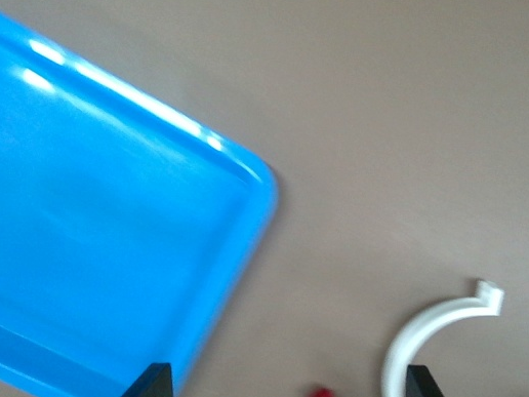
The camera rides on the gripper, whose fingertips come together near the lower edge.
lateral/vertical alignment correction for the blue tray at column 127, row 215
Tell me briefly. 0.152 meters left and 0.064 meters up, then it's aligned.
What's the approach distance from the fingertips to the blue tray? Tell me briefly. 0.187 meters ahead.
